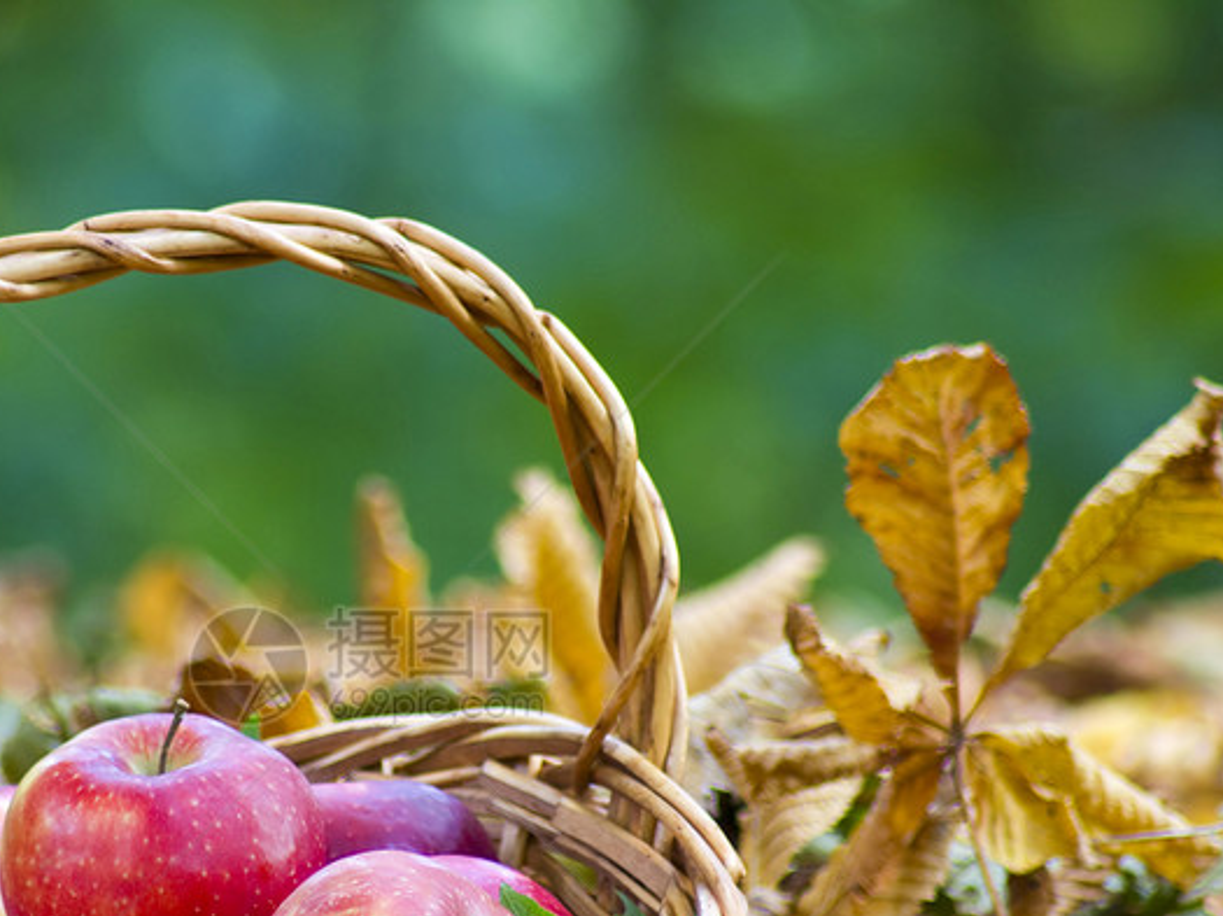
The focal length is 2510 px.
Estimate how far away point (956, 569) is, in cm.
67.7
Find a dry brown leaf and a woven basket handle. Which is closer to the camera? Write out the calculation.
Dry brown leaf: pixel (939, 483), depth ~ 66.8 cm
Woven basket handle: pixel (40, 278), depth ~ 60.5 cm
Depths: 60.5 < 66.8
Closer: woven basket handle
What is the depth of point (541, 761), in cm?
69.9
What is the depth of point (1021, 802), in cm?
67.9
